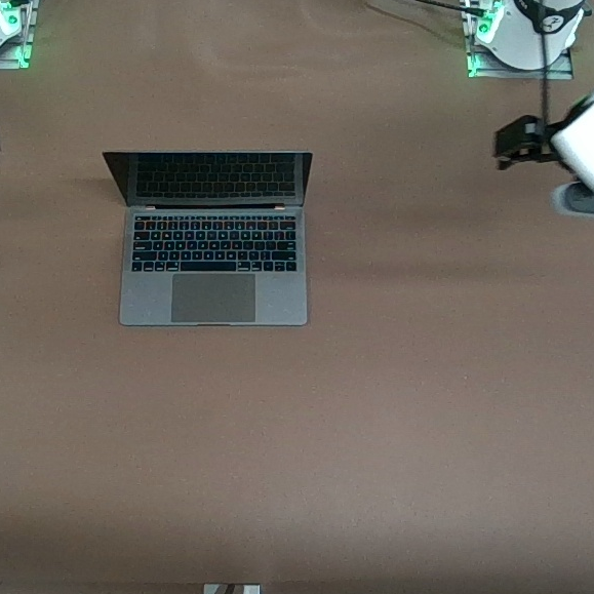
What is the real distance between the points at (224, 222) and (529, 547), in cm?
69.0
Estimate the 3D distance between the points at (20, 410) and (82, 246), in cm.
28.9
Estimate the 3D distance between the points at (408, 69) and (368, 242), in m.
0.36
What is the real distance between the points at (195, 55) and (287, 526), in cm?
84.0
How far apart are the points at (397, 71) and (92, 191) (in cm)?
60.3
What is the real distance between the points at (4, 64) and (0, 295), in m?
0.46
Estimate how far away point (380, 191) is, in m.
1.17
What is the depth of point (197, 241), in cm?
112.7
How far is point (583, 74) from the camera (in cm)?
124.2
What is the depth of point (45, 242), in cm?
113.9
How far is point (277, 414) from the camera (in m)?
1.05
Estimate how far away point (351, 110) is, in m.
1.22
